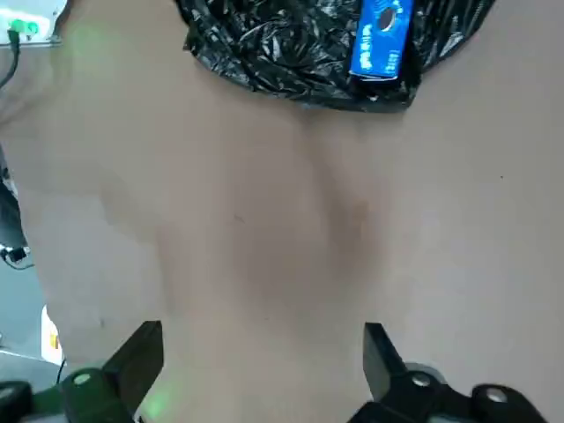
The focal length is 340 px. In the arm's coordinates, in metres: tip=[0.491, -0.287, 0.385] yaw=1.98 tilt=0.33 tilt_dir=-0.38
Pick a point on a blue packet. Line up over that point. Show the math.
Blue packet: at (384, 18)
Spot straight below the gripper: (343, 162)
Offset right in the picture ≈ 0.041 m
Offset up in the picture ≈ 0.176 m
Picture right, in the arm's axes = (cos(yaw), sin(yaw)) = (cos(1.98), sin(1.98)) = (-0.398, 0.917)
Picture up, in the arm's axes = (-sin(yaw), cos(yaw)) = (-0.917, -0.398)
Move = offset right × picture right + offset up × picture up = 0.041 × (-0.398, 0.917) + 0.176 × (-0.917, -0.398) = (-0.178, -0.032) m
Target = tip + move = (0.491, -0.287) + (-0.178, -0.032) = (0.313, -0.319) m
Length of the move = √((-0.178)² + (-0.032)²) = 0.181 m
Lined up before moving (within 0.02 m)? 0.181 ≥ 0.02, so no
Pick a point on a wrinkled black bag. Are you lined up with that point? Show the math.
Wrinkled black bag: at (286, 48)
Spot straight below the gripper: (343, 162)
Offset right in the picture ≈ -0.084 m
Offset up in the picture ≈ 0.154 m
Picture right, in the arm's axes = (cos(yaw), sin(yaw)) = (cos(1.98), sin(1.98)) = (-0.398, 0.917)
Picture up, in the arm's axes = (-sin(yaw), cos(yaw)) = (-0.917, -0.398)
Move = offset right × picture right + offset up × picture up = -0.084 × (-0.398, 0.917) + 0.154 × (-0.917, -0.398) = (-0.108, -0.138) m
Target = tip + move = (0.491, -0.287) + (-0.108, -0.138) = (0.383, -0.425) m
Length of the move = √((-0.108)² + (-0.138)²) = 0.175 m
Lined up (within 0.02 m)? 0.175 ≥ 0.02, so no
